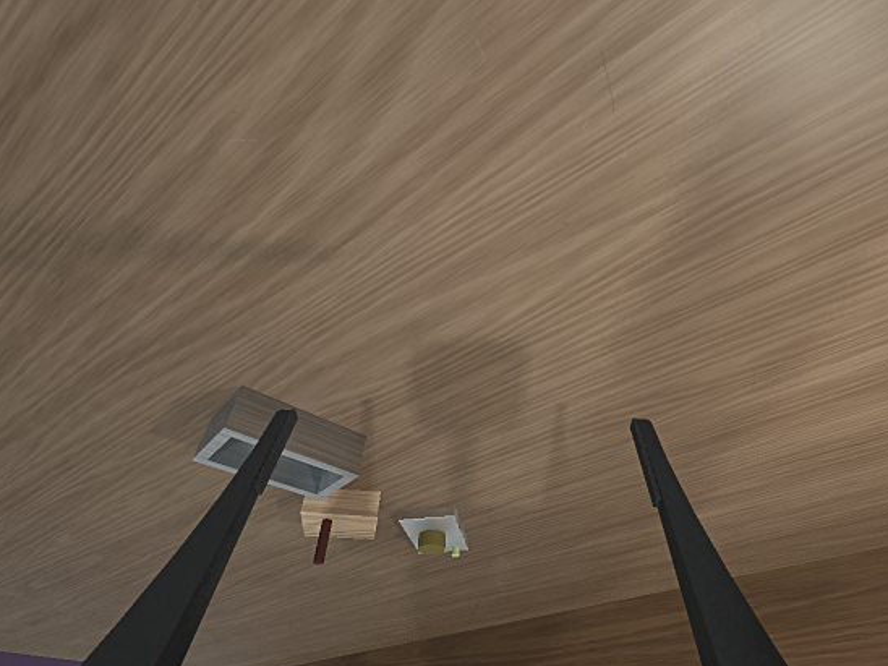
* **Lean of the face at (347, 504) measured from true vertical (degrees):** 0 deg
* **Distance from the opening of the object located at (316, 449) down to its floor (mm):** 23 millimetres
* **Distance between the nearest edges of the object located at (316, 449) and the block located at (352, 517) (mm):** 47 millimetres
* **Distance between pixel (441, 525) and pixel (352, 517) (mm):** 89 millimetres
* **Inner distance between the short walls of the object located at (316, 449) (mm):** 77 millimetres
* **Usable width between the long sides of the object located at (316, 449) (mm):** 36 millimetres
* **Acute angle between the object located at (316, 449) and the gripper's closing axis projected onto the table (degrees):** 44 deg
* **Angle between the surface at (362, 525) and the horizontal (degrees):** 0 deg
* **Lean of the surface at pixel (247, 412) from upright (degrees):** 0 deg
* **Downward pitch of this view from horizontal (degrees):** 43 deg
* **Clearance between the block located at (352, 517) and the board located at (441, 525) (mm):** 19 millimetres
